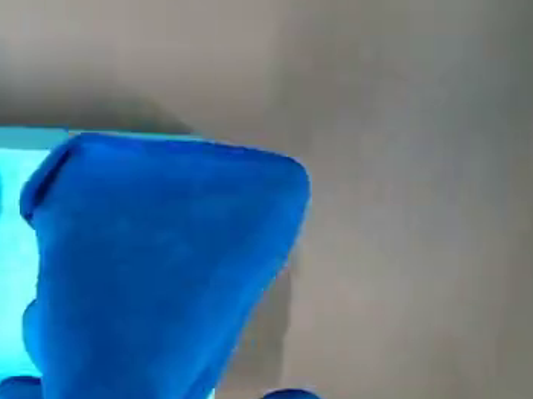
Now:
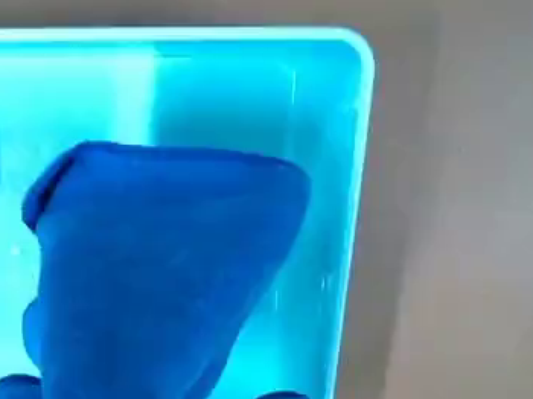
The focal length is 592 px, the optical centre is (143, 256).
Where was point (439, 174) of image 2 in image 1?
[319, 225]
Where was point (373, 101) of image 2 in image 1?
hidden
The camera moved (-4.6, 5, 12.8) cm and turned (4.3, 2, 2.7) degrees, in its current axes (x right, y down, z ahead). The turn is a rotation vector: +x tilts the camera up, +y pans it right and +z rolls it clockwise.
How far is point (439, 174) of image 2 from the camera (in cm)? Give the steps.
Same point in image 1: (319, 225)
Lens distortion: small
With the camera's turn undone = (319, 225) rotated by (-4.3, -2, -2.7) degrees = (296, 262)
Disparity in x = 296 - 439 = -143 px
Pixels from centre = 296 - 143 = 153 px
Depth = (focal length * move right - pixels from centre * move ahead) / disparity = (592 * (-4.6) - 153 * 12.8) / (-143) = (-2723.2 - 1958.4) / (-143) = -4681.6 / (-143) = 32.7 cm
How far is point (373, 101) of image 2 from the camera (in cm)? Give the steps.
Same point in image 1: hidden, so can't triangulate
Depth by eye ≈ 31.1 cm
